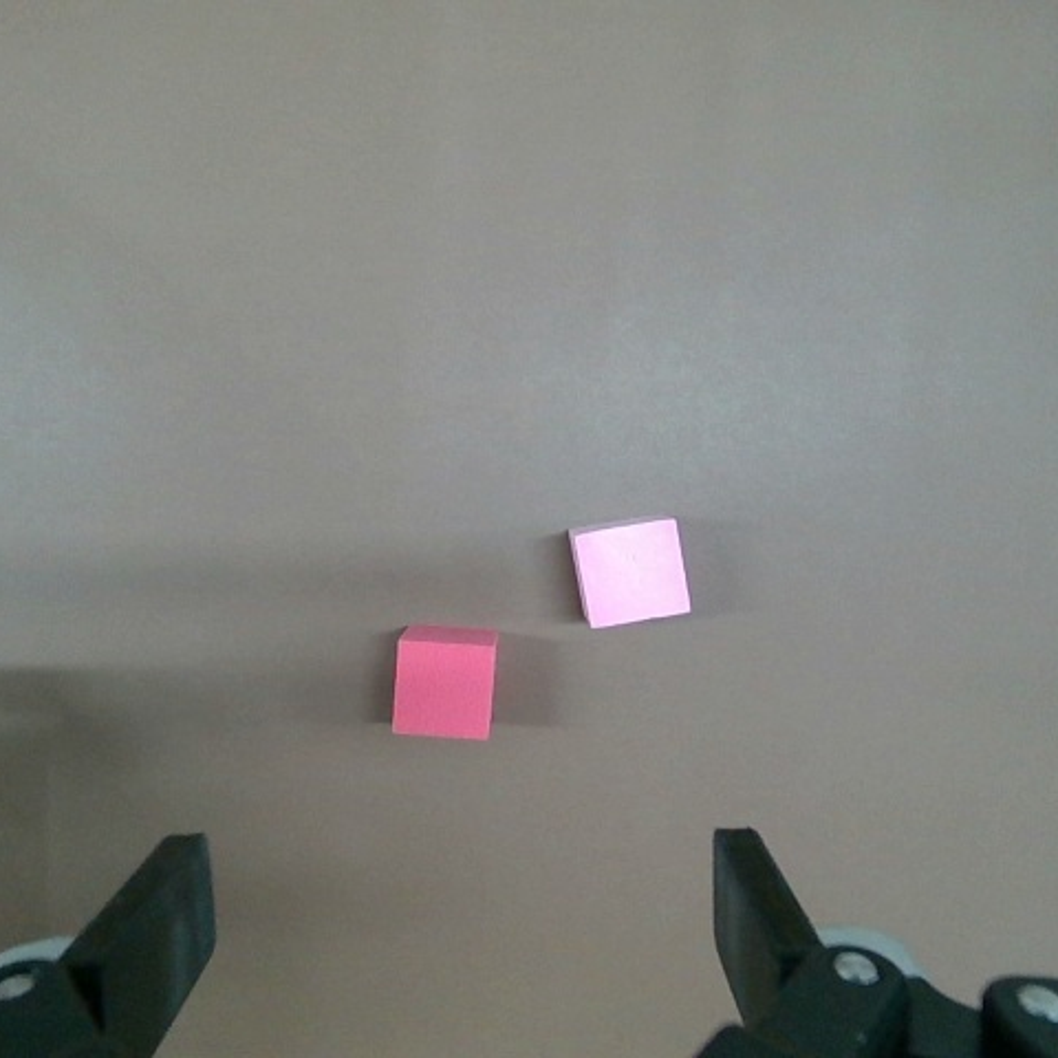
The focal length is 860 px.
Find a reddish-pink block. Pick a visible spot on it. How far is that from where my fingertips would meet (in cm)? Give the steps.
Where the fingertips would meet: pixel (464, 843), depth ~ 16.4 cm
Reddish-pink block: pixel (444, 684), depth ~ 52.7 cm
Forward = object depth - fingertip depth = 52.7 - 16.4 = 36.3 cm
Right of the fingertips ~ -3.6 cm
Down from the fingertips ~ 3.4 cm
Distance = sqrt(forward**2 + right**2 + down**2) = sqrt(36.3**2 + (-3.6)**2 + 3.4**2) = 36.6 cm
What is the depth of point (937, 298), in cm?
56.2
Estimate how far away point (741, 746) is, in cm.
58.6
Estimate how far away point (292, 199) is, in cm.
56.5
